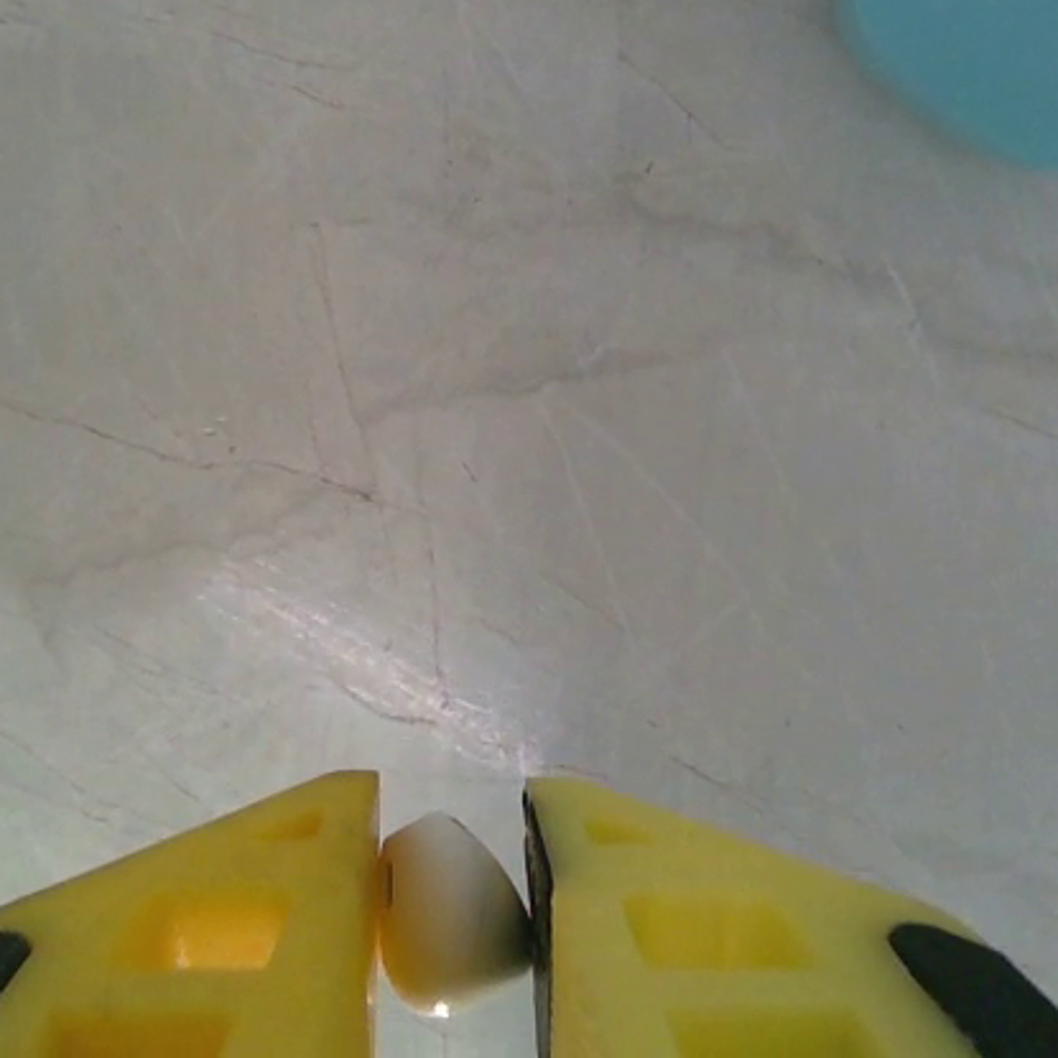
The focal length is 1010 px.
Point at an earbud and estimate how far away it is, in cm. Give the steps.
Location: (452, 911)
Endpoints: (401, 830), (482, 992)
Size in pixels = sqrt((482 - 401)**2 + (992 - 830)**2) = 181 px
Physical size ~ 1.5 cm
Distance from the camera = focal length * physical size / size in pixels = 1010 * 1.5 / 181 = 8.4 cm
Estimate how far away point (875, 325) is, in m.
0.191
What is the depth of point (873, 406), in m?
0.195
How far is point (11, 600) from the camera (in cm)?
23.9
